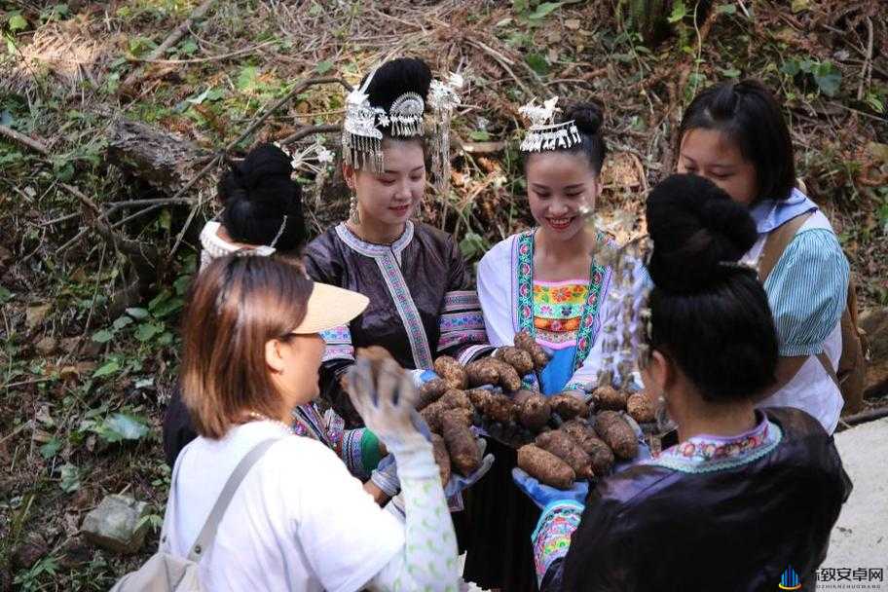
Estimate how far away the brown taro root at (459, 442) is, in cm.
232.6
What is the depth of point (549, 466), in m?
2.281
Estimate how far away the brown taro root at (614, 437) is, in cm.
240.8
